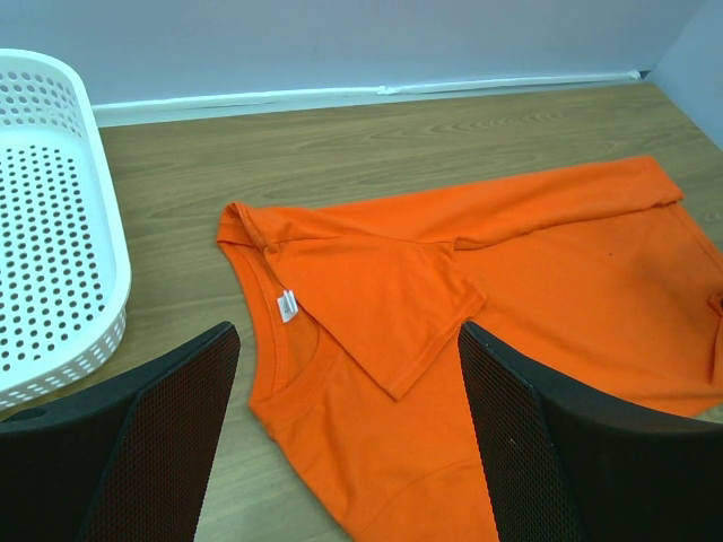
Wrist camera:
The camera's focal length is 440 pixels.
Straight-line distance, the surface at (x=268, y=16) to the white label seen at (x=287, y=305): 35.4 cm.
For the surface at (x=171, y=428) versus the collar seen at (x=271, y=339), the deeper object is the collar seen at (x=271, y=339).
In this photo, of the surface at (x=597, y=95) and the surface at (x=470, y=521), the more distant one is the surface at (x=597, y=95).
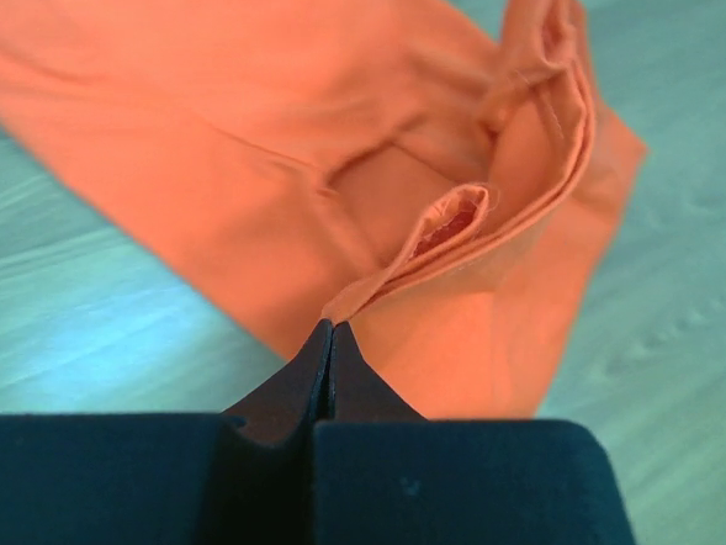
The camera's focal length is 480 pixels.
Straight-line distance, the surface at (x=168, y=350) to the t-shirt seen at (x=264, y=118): 13.3 cm.
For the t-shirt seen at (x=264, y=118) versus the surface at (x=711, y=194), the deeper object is the surface at (x=711, y=194).
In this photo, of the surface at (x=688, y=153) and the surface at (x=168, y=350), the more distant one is the surface at (x=688, y=153).
